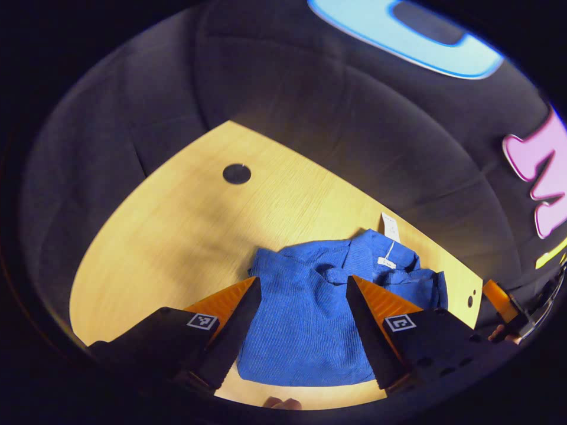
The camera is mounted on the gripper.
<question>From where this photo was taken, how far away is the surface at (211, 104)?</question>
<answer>It's 0.347 m away.</answer>
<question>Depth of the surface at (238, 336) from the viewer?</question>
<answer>It's about 0.088 m away.</answer>
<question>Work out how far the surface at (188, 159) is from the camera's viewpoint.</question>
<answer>About 0.382 m.</answer>
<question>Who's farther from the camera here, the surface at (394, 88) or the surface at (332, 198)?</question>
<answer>That's the surface at (332, 198).</answer>
